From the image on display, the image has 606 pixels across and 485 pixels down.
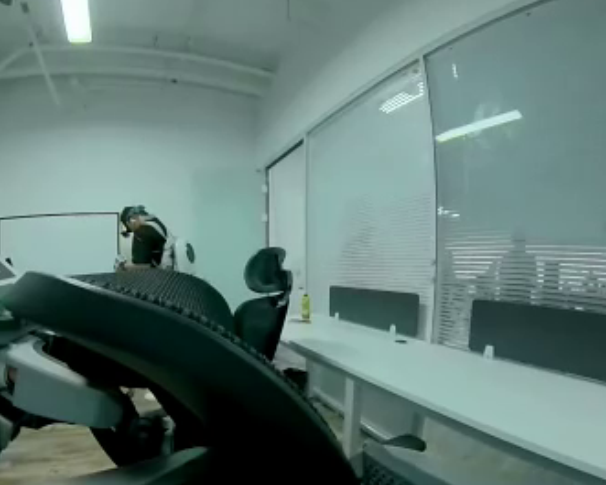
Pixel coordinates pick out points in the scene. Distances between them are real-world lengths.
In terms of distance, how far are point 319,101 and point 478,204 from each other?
1722 mm

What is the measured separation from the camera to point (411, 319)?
1.43m

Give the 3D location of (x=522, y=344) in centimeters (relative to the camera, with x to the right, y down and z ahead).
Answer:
(92.2, 37.5, 91.9)

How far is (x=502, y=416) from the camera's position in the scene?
539 mm

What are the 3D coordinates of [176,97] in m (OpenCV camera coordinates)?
(-1.485, -1.811, 3.137)

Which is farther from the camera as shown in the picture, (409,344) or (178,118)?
(178,118)

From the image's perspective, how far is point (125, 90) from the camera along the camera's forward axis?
2862 millimetres

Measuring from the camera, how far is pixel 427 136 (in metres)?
1.47

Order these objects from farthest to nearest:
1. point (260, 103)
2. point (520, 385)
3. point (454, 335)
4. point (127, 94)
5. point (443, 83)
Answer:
point (260, 103) → point (127, 94) → point (443, 83) → point (454, 335) → point (520, 385)

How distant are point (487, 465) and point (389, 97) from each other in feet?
7.16

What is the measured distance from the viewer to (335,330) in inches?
64.33

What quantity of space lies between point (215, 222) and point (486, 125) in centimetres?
273.0

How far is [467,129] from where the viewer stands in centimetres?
126.9

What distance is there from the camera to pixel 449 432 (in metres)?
1.14

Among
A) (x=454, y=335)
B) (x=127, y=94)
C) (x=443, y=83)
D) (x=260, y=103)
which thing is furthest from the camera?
(x=260, y=103)

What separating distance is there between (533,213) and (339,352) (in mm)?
1035

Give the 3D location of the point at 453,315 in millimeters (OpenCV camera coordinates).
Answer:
(753, 336, 1245)

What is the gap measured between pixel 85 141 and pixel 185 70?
1.40 m

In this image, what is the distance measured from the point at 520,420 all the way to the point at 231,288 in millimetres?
2974

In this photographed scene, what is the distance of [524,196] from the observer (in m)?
1.02

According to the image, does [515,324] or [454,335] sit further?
[454,335]

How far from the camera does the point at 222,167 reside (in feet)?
10.77

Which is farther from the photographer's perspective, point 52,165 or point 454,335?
point 52,165
